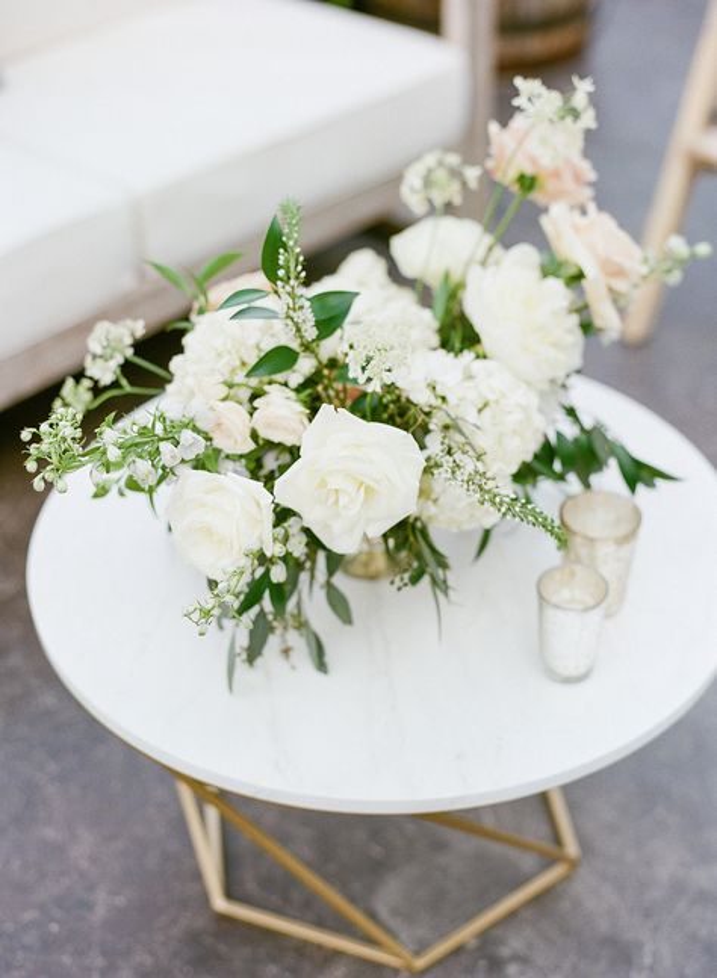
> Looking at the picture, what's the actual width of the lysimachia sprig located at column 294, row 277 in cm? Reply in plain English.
In reality, the lysimachia sprig located at column 294, row 277 is 2 centimeters wide.
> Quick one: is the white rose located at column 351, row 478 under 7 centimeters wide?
no
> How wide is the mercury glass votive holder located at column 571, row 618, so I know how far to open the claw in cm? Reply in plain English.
Side to side, the width of the mercury glass votive holder located at column 571, row 618 is about 4 centimeters.
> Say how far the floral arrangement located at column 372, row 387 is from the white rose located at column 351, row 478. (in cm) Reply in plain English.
The Euclidean distance from the floral arrangement located at column 372, row 387 to the white rose located at column 351, row 478 measures 6 centimeters.
